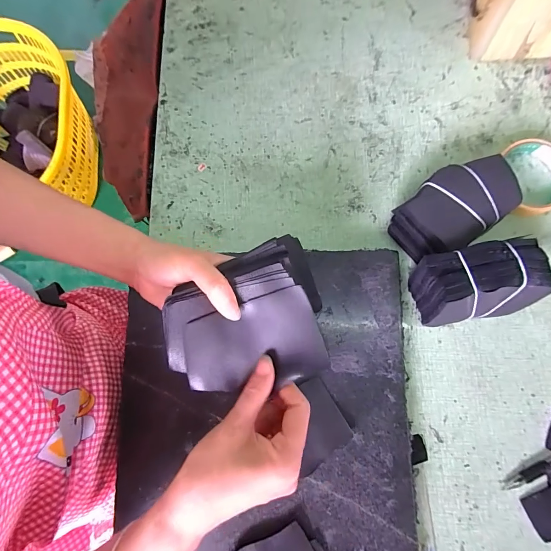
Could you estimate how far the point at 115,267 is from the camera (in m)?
0.284

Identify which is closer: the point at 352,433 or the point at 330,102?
the point at 352,433

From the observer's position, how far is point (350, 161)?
0.400m

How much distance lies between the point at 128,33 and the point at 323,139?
0.319 meters

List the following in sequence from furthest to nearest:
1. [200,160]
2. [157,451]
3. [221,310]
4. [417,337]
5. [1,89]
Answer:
[1,89]
[200,160]
[417,337]
[157,451]
[221,310]

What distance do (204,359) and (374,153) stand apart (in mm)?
321

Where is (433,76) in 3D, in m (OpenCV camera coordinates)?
(0.205, -0.257, 0.423)

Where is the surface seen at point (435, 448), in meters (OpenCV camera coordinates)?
(0.173, 0.187, 0.335)

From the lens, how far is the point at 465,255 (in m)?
0.302

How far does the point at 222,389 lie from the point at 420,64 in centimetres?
47.0

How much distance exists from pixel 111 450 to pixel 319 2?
2.036 feet

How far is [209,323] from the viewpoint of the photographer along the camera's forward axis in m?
0.256

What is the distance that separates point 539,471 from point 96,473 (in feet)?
1.513

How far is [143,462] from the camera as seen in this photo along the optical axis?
0.311 meters

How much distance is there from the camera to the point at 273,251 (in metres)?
0.263

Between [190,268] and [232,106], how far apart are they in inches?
10.75

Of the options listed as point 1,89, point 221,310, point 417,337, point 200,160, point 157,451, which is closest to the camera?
point 221,310

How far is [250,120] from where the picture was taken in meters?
0.412

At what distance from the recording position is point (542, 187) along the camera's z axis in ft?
1.286

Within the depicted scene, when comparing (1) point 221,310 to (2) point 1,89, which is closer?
(1) point 221,310

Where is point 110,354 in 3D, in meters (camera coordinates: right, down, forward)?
(-0.192, 0.092, 0.360)

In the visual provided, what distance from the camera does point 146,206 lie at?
40.2 cm

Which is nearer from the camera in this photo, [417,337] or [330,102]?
[417,337]
